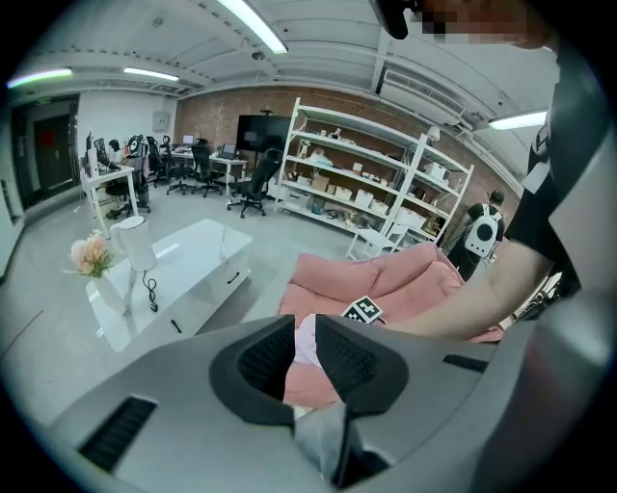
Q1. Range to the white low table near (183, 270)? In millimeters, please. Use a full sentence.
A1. Looking through the camera, the white low table near (183, 270) is about 658 mm away.

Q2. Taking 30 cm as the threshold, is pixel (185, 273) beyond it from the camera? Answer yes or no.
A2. Yes.

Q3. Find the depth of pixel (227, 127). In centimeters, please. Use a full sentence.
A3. The distance from the camera to pixel (227, 127) is 293.7 cm.

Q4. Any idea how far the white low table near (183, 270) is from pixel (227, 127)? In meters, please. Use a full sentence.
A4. The distance separating the white low table near (183, 270) and pixel (227, 127) is roughly 4.157 m.

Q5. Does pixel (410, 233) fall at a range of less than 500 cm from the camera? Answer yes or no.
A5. Yes.

